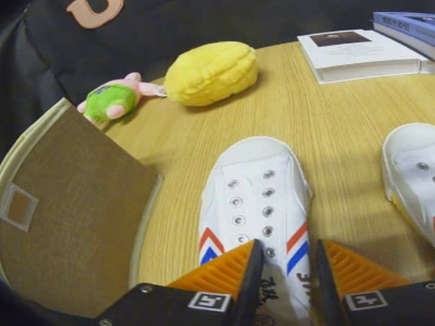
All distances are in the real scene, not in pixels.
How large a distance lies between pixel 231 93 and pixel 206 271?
29.7 centimetres

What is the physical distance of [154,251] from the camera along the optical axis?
0.210 meters

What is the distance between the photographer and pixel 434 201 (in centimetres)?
9.4

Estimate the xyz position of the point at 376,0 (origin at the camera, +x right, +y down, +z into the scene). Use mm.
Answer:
(408, -569, 420)

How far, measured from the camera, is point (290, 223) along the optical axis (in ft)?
0.440

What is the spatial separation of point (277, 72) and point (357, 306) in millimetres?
387

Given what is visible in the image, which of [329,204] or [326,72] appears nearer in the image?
[329,204]

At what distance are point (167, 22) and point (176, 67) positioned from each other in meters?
0.484

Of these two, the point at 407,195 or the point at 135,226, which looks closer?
the point at 407,195

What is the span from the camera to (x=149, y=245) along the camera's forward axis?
0.219 meters

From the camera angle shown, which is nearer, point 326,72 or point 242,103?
point 326,72

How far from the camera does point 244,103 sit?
328 millimetres

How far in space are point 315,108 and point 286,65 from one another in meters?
0.173

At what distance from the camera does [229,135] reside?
0.285 m

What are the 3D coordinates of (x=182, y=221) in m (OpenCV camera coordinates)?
(-0.036, 0.062, 0.221)

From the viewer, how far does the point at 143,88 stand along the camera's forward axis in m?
0.526

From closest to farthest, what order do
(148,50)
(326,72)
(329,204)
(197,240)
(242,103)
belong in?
(329,204) < (197,240) < (326,72) < (242,103) < (148,50)

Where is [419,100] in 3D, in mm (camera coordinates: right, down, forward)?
(220, -85, 187)

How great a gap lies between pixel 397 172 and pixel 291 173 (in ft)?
0.245

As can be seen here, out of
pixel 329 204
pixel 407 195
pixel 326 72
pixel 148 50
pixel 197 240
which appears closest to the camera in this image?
pixel 407 195

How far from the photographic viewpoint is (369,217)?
13.8 cm

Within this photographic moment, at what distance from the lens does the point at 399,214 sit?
12.7 cm

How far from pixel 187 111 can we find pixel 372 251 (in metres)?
0.354
